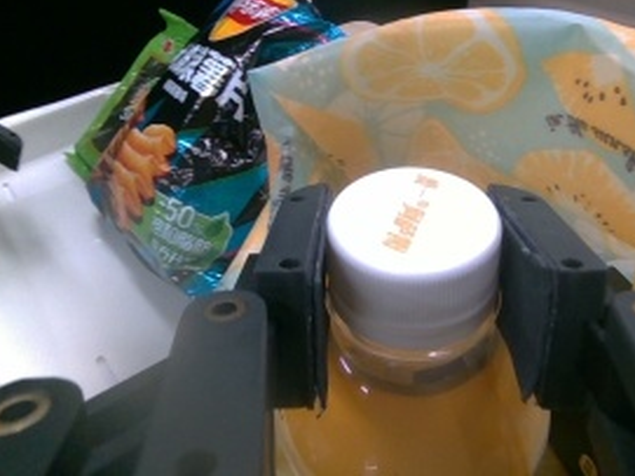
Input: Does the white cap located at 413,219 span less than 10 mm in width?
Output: no
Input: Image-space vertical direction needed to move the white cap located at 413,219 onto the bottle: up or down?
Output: down
